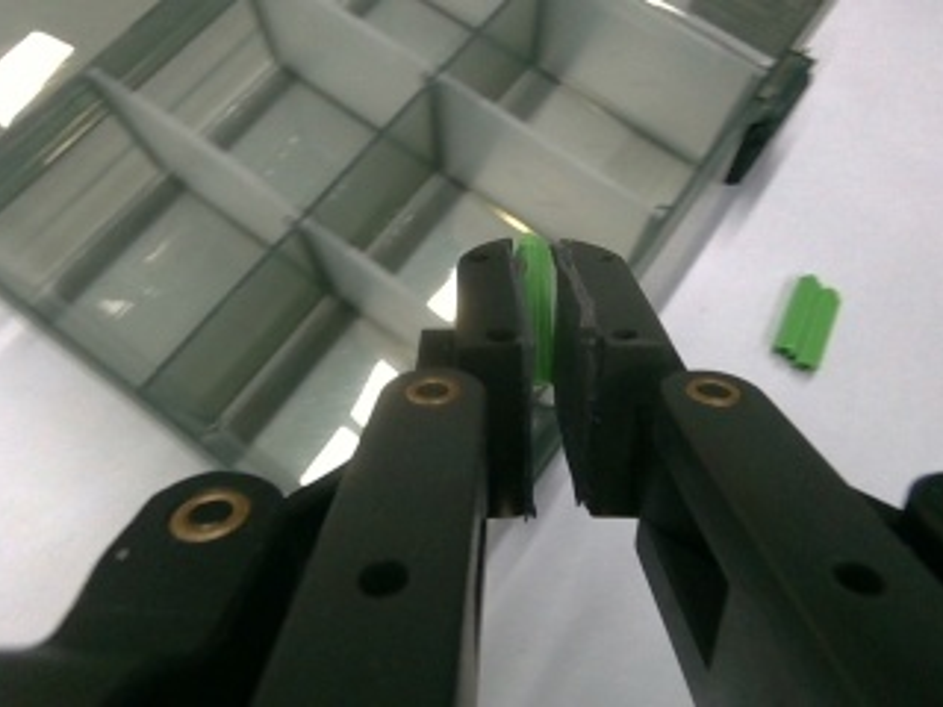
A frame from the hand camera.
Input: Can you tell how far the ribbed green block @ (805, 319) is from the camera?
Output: About 17.5 cm
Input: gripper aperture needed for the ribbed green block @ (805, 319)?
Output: About 1.4 cm
